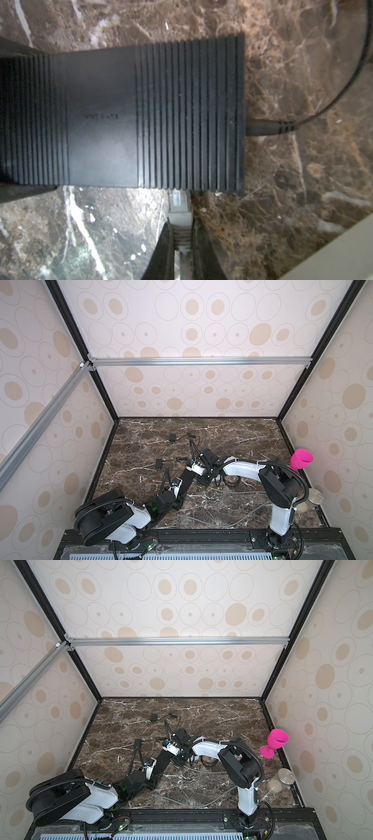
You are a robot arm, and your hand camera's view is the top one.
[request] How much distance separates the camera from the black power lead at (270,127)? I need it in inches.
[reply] The distance from the camera to the black power lead at (270,127) is 3.5in.
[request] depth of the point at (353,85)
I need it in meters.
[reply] From where the picture was taken, the point at (353,85) is about 0.086m away.
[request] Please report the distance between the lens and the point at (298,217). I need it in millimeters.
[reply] The z-distance from the camera to the point at (298,217) is 93mm.
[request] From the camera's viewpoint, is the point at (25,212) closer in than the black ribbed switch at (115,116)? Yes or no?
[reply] no
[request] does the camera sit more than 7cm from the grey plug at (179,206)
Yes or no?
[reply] yes
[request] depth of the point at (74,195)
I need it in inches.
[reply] The camera is separated from the point at (74,195) by 4.4in.
